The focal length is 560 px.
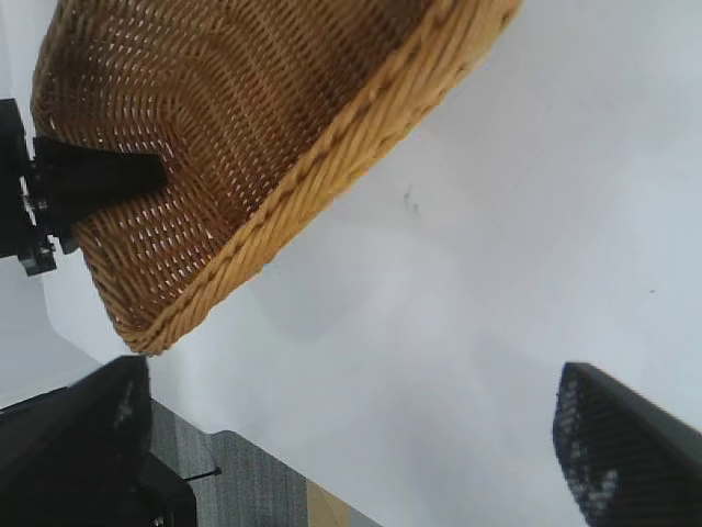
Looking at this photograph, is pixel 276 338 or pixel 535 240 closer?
pixel 535 240

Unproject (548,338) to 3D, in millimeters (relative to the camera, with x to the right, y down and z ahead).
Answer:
(96, 43, 279)

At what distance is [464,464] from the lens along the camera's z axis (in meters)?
0.325

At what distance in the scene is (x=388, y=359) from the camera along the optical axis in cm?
34.8

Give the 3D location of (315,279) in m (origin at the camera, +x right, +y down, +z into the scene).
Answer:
(-0.026, 0.019, 0.376)

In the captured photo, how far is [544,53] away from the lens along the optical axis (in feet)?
0.843

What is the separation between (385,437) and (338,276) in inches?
4.25

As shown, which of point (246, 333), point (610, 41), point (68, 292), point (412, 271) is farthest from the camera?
point (68, 292)

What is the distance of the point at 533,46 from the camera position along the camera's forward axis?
0.260 m

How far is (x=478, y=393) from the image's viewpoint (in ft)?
1.020

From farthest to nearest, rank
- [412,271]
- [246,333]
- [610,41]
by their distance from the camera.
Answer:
[246,333], [412,271], [610,41]

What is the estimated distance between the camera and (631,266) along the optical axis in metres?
0.249

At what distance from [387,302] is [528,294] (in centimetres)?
8.9

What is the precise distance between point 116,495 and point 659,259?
22.5cm

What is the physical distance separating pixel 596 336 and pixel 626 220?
0.184 feet

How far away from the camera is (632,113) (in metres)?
0.239

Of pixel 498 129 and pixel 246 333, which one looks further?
pixel 246 333

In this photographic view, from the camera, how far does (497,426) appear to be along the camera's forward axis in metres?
0.307

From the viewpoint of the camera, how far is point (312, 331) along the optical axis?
1.272 ft

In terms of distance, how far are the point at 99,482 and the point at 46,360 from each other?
2.569 ft

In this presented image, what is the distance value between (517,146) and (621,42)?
0.060 meters

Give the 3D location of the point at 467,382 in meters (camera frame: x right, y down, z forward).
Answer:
(0.063, 0.073, 0.314)

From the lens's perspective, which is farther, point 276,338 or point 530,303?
point 276,338
